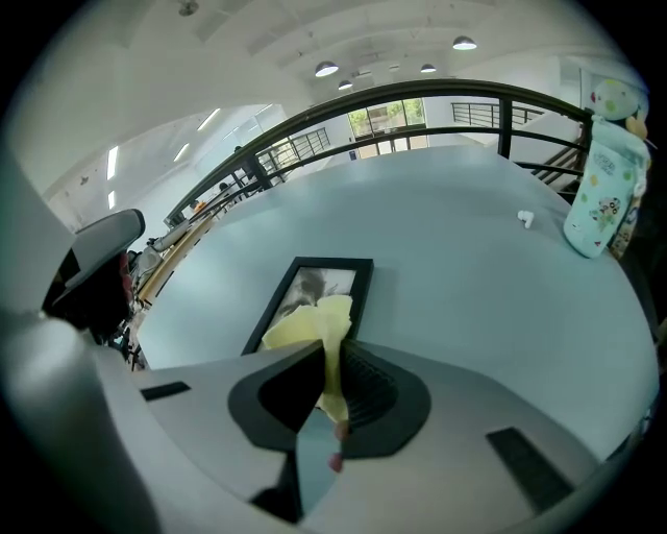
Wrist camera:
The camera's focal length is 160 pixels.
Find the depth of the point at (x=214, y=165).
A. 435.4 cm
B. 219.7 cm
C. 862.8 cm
A
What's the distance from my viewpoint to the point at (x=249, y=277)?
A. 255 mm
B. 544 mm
A
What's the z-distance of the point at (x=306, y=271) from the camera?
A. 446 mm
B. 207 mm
B
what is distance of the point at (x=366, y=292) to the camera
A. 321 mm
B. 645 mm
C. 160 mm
C
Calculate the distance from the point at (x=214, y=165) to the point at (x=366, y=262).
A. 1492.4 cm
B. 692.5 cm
B
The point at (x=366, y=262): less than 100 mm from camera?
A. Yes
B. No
B
